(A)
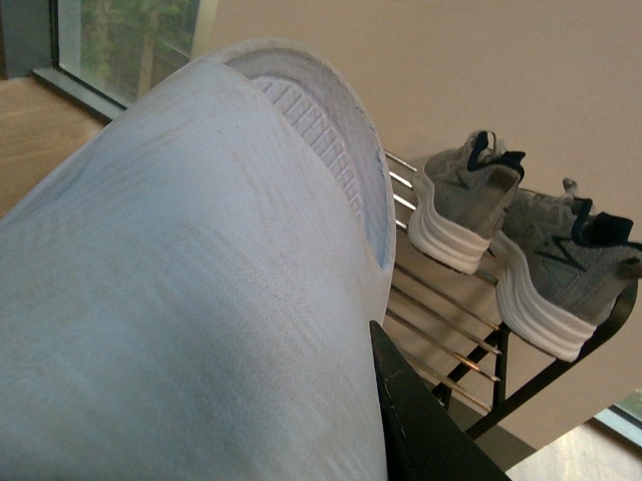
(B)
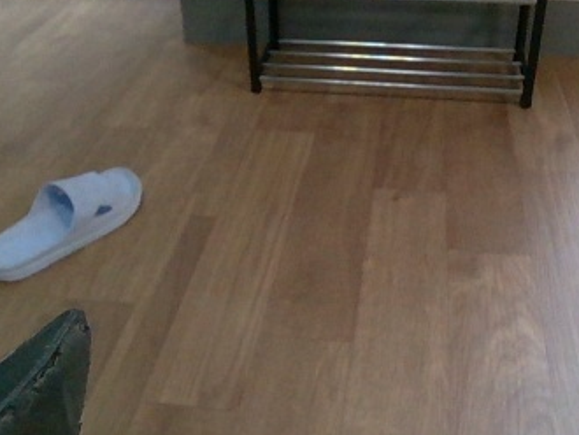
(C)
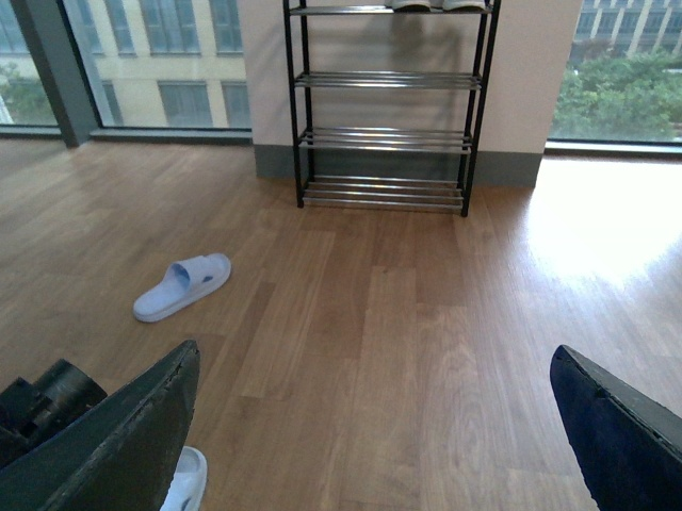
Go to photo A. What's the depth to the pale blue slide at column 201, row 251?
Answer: About 6.3 cm from the camera.
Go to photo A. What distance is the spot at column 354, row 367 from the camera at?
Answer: Looks like 6.9 cm.
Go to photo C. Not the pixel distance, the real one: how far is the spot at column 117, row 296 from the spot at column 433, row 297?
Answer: I'd say 69.0 cm.
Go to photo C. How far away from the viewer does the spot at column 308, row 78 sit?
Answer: The spot at column 308, row 78 sits about 118.5 cm away.
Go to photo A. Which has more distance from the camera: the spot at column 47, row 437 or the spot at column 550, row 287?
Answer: My answer is the spot at column 550, row 287.
